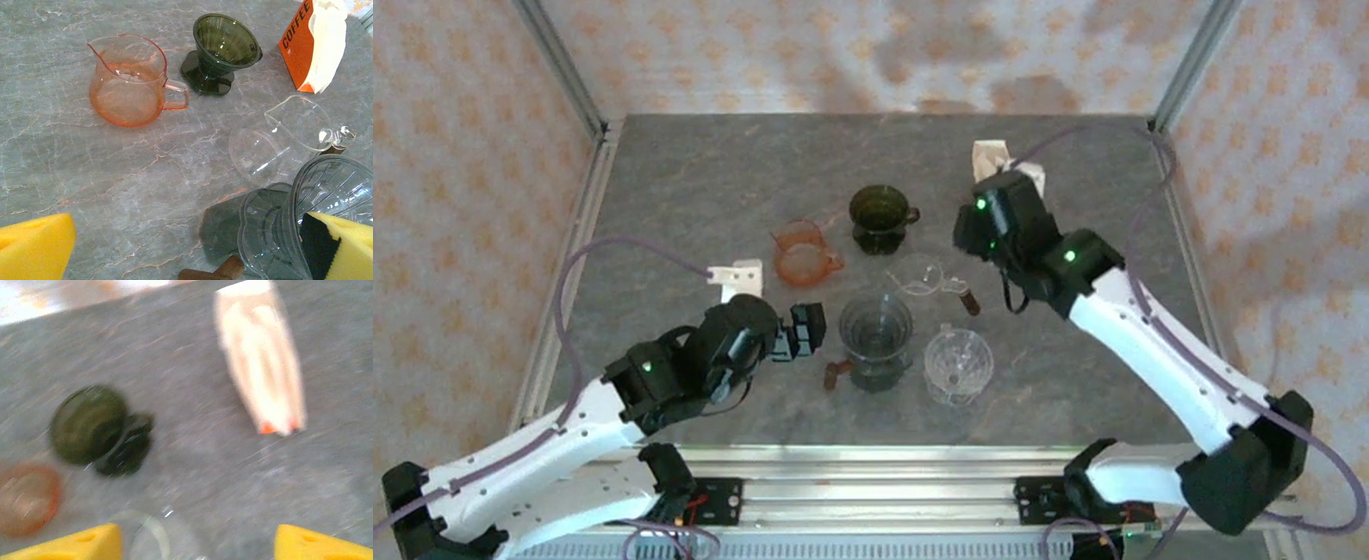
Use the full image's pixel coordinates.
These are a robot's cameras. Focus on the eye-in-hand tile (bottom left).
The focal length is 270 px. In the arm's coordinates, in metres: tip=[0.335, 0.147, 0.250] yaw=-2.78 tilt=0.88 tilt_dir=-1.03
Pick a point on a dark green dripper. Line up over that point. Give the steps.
Dark green dripper: at (94, 429)
Where the gripper would land: (243, 548)
Gap right in the image ≈ -0.180 m
Gap up in the image ≈ 0.145 m
Image right, in the arm's axes = (cos(yaw), sin(yaw)) = (cos(-2.78), sin(-2.78)) = (-0.935, -0.354)
Image up, in the arm's axes = (-sin(yaw), cos(yaw)) = (0.354, -0.935)
Move = gap right * image right + gap up * image up = -0.180 * (-0.935, -0.354) + 0.145 * (0.354, -0.935) = (0.220, -0.072) m
New position = tip + move = (0.335, 0.147) + (0.220, -0.072) = (0.555, 0.075) m
Length of the move = sqrt(0.220^2 + (-0.072)^2) = 0.231 m
Lined up to begin with (within 0.02 m)? 0.231 >= 0.02, so no
